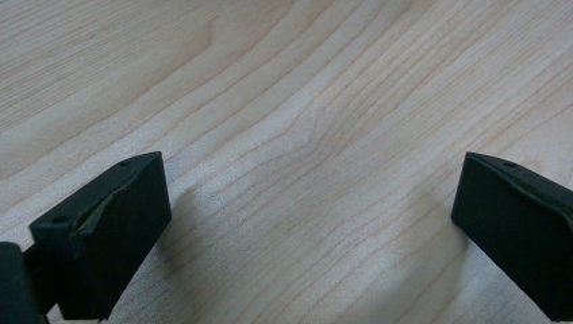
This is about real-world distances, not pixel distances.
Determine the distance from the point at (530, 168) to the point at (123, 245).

Taking depth into account, the point at (530, 168) and the point at (123, 245) are 0.120 metres apart.

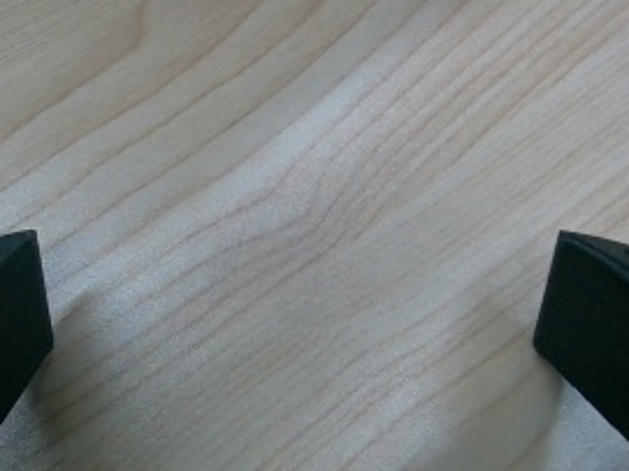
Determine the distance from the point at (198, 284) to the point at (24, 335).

Taking depth into account, the point at (198, 284) and the point at (24, 335) are 0.030 metres apart.

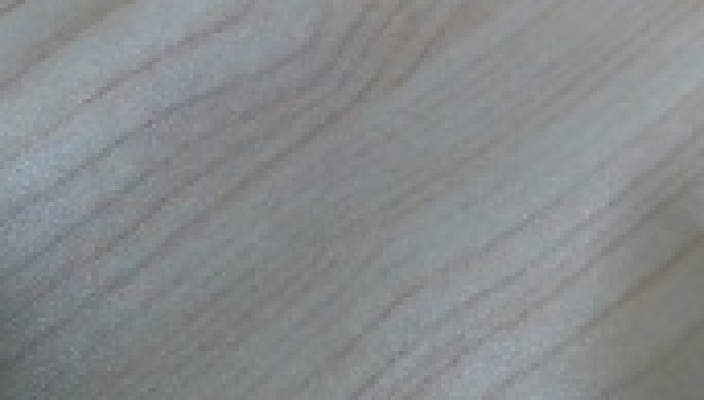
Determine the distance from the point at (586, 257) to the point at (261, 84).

Taking depth into account, the point at (586, 257) and the point at (261, 84) are 0.037 metres apart.

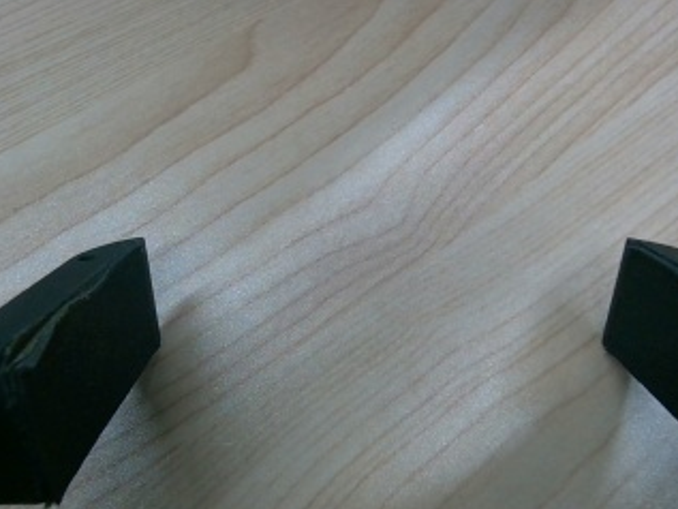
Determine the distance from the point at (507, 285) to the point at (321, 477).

Taking depth into account, the point at (507, 285) and the point at (321, 477) are 0.050 metres apart.

